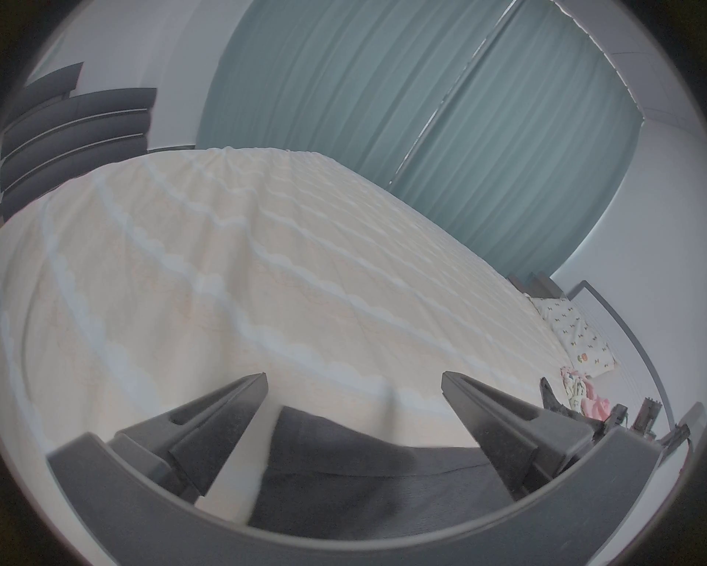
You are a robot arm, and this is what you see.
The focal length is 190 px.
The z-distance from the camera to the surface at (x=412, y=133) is 0.943 m.
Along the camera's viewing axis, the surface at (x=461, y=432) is 0.124 m out.
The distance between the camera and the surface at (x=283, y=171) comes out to 0.372 m.
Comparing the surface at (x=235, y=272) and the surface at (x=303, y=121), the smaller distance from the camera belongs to the surface at (x=235, y=272).
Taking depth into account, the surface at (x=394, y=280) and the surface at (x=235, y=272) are 0.187 m apart.
